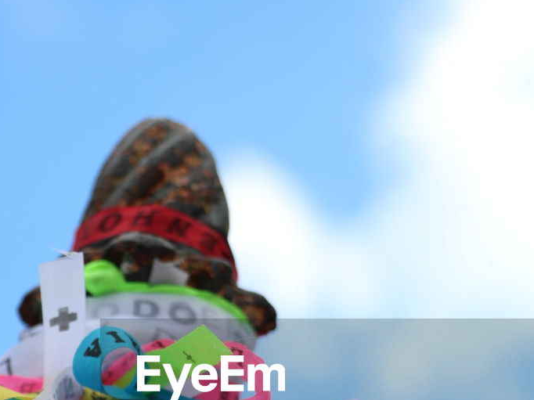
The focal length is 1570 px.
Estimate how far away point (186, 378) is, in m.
0.56
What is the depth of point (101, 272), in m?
0.65
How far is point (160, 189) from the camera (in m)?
0.70
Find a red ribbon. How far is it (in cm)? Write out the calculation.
Position in the image: (157, 227)
Endpoints: (84, 221), (225, 239)
Size in the image = √((225 - 84)² + (239 - 221)²) = 142 px
True size ≈ 6.1 cm
Depth = focal length · true size / size in the image = 1570 · 6.1 / 142 = 67.4 cm
